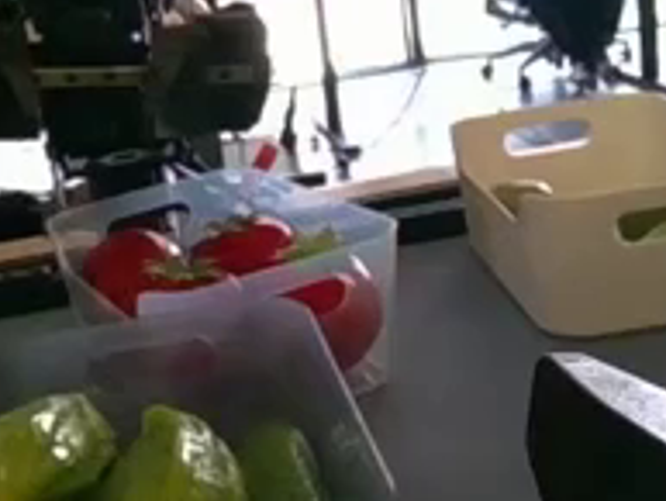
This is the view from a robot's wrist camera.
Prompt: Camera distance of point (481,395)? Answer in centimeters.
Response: about 57 centimeters

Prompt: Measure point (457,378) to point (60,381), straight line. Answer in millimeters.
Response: about 216 millimeters

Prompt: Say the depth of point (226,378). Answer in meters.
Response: about 0.50 meters

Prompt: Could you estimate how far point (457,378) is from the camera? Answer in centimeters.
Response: about 59 centimeters

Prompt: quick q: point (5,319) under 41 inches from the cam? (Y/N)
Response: Y

